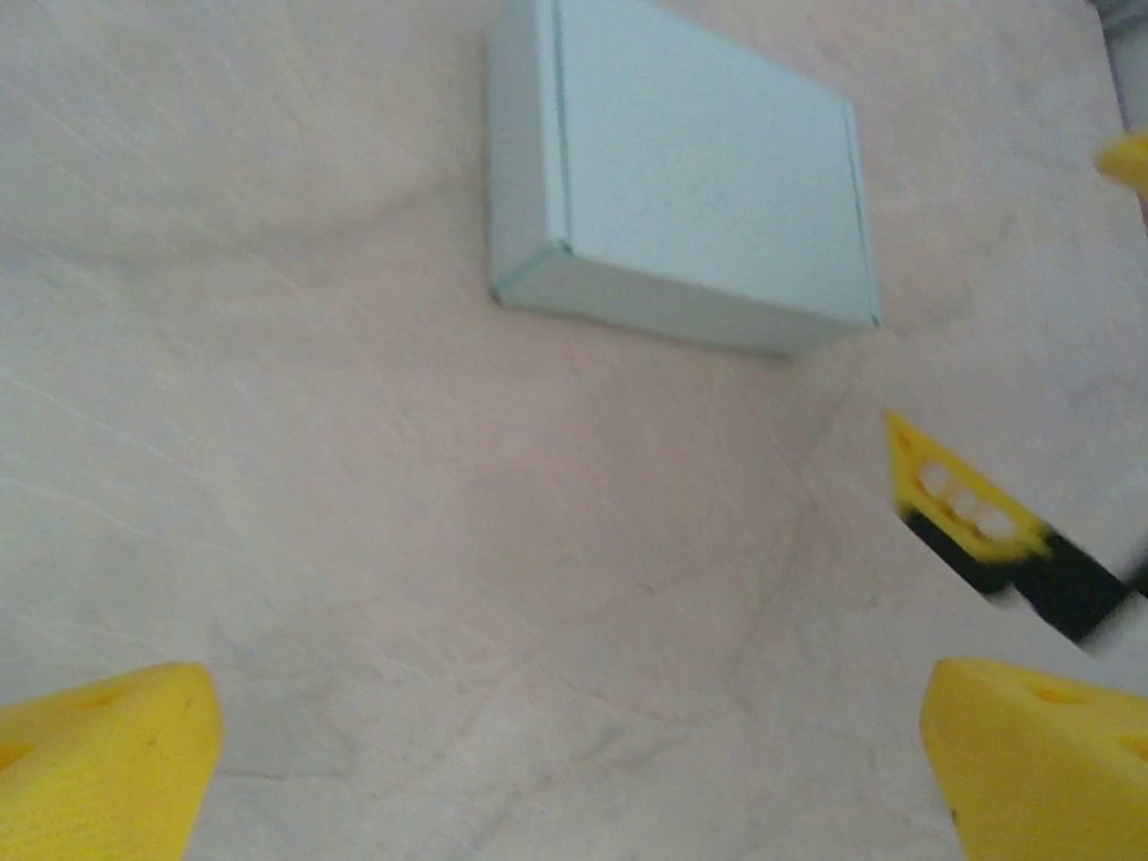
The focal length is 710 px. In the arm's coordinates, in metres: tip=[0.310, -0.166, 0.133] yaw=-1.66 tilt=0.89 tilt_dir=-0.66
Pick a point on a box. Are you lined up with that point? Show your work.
Box: at (691, 180)
Where the gripper would land, going straight down: (326, 658)
Offset right in the picture ≈ 0.093 m
Offset up in the picture ≈ 0.149 m
Picture right, in the arm's axes = (cos(yaw), sin(yaw)) = (cos(-1.66), sin(-1.66)) = (-0.089, -0.996)
Picture up, in the arm's axes = (-sin(yaw), cos(yaw)) = (0.996, -0.089)
Move = offset right × picture right + offset up × picture up = 0.093 × (-0.089, -0.996) + 0.149 × (0.996, -0.089) = (0.140, -0.106) m
Target = tip + move = (0.310, -0.166) + (0.140, -0.106) = (0.450, -0.272) m
Length of the move = √(0.140² + (-0.106)²) = 0.176 m
Lined up (within 0.02 m)? 0.176 ≥ 0.02, so no
